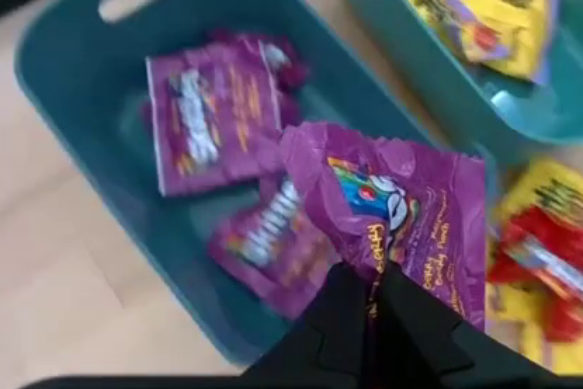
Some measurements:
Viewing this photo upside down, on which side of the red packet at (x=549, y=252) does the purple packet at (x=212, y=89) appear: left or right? Right.
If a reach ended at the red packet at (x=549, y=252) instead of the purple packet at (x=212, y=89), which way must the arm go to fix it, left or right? Left.
